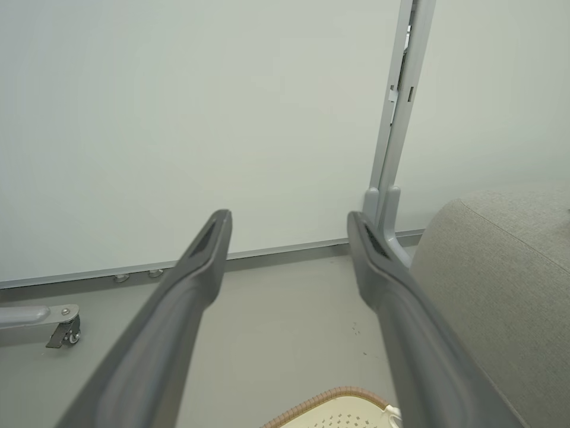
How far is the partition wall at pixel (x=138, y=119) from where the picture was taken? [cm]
The camera is 59.6 cm from the partition wall at pixel (x=138, y=119).

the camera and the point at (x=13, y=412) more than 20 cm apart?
yes

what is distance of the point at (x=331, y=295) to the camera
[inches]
Roughly 31.5 in.

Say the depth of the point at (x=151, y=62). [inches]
21.9 in or so.

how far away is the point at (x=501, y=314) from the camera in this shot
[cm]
About 44.1 cm from the camera.

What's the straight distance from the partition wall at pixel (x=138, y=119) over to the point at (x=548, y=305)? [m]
They're about 0.768 m apart.

